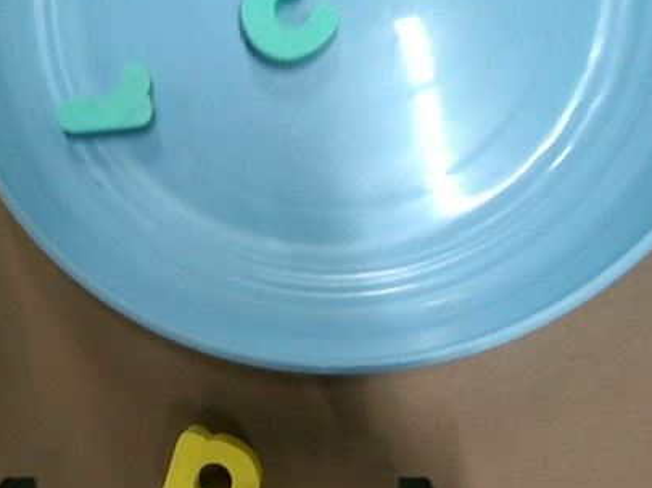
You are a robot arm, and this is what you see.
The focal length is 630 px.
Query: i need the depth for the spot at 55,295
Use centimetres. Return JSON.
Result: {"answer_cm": 16.8}
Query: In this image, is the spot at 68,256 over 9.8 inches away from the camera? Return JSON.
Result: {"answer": false}
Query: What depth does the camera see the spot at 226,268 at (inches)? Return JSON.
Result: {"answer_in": 6.3}
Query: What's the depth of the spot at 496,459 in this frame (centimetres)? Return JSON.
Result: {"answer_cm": 17.1}
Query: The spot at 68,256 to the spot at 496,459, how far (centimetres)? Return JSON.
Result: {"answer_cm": 12.3}
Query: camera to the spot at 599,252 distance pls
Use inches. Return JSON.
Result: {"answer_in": 5.9}
